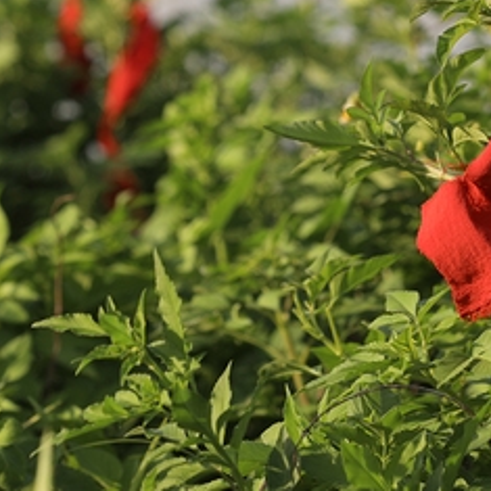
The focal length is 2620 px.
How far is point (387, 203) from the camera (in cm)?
195.1
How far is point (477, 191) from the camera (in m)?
1.489
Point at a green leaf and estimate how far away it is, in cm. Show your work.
Pixel: (170, 304)
Edges: (155, 251), (182, 354)
Size in the image = √((182 − 155)² + (354 − 251)²) = 106 px
Actual size ≈ 6.0 cm
Distance from the camera = focal length × actual size / size in the image = 2620 × 6.0 / 106 = 148.3 cm
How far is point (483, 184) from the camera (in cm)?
148.9
